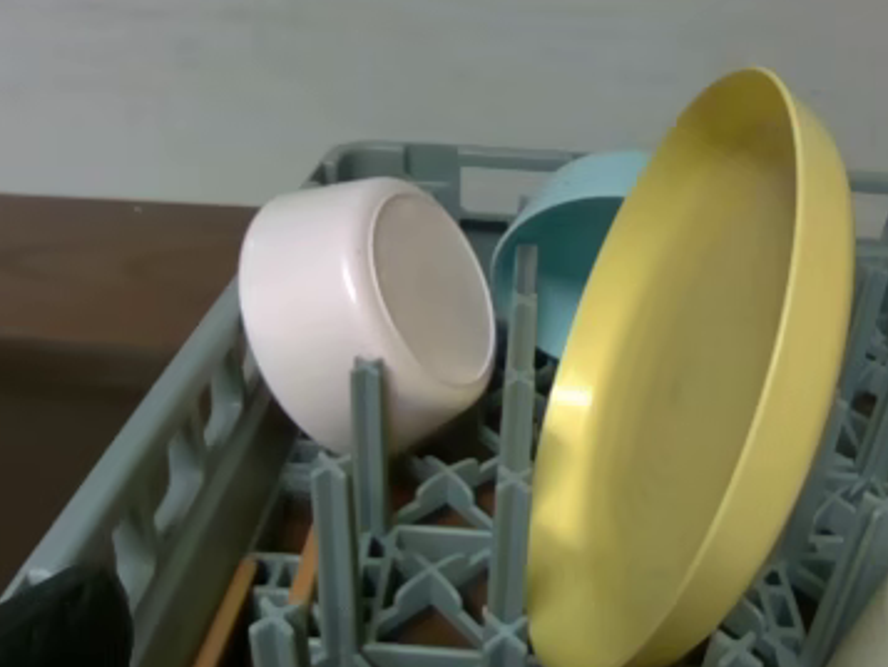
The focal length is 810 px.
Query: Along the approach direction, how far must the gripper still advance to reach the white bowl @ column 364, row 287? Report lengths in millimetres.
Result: 194 mm
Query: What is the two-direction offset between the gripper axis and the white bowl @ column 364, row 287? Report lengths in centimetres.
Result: left 5.2 cm; down 3.3 cm
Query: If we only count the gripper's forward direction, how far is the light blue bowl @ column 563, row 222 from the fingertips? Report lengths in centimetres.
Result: 27.0 cm
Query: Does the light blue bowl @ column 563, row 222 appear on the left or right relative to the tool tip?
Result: right
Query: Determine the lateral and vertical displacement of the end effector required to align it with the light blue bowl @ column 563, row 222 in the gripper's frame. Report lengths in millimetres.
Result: right 22 mm; down 32 mm
